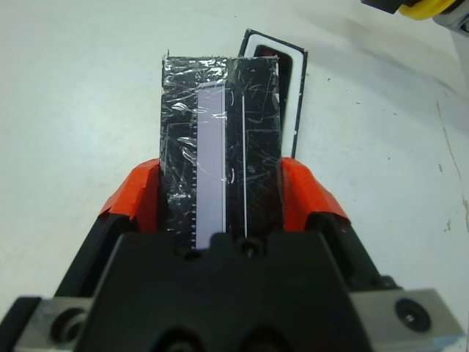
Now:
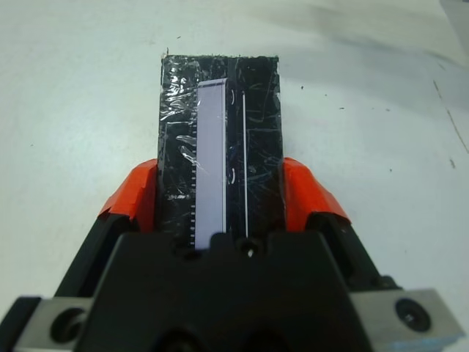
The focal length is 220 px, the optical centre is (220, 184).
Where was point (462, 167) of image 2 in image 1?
[448, 172]
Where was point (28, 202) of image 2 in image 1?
[91, 110]
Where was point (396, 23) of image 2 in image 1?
[412, 51]
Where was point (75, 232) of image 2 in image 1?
[127, 142]
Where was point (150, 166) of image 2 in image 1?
on the gripper
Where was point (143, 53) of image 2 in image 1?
[201, 23]
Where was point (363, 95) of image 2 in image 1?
[375, 98]
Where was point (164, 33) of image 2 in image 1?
[220, 12]
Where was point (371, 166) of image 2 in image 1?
[373, 152]
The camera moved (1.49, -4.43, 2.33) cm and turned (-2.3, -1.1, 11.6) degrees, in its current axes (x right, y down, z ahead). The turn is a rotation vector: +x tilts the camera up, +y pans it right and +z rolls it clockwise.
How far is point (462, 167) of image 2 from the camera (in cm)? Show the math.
Same point in image 1: (448, 172)
Lens distortion: too large to triangulate
Depth ≈ 15.5 cm
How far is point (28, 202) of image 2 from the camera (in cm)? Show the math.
Same point in image 1: (91, 110)
Lens distortion: small
With the camera's turn undone = (91, 110) rotated by (2.3, 1.1, -11.6) degrees = (82, 128)
Parallax in y = 128 − 202 = -74 px
Pixels from centre = 128 − 184 = -56 px
Depth = (focal length × move down − pixels from centre × move ahead) / parallax = (220 × (-4.43) − (-56) × 2.33) / (-74) = (-974.6 − (-130.48)) / (-74) = -844.12 / (-74) = 11.4 cm
